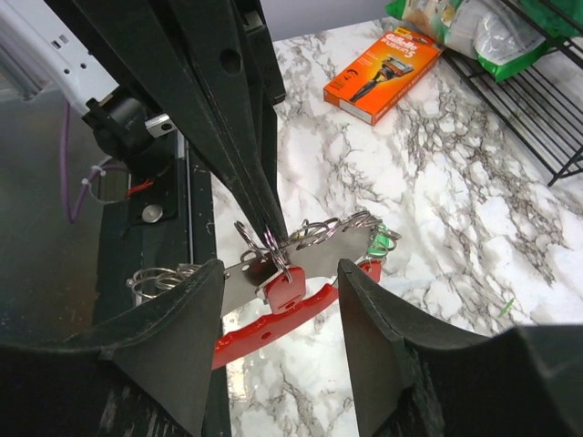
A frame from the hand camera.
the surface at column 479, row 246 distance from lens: 17.0 inches.
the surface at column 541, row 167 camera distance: 18.8 inches.
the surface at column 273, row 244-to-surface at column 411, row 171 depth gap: 13.0 inches.
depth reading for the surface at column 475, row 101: 21.6 inches.
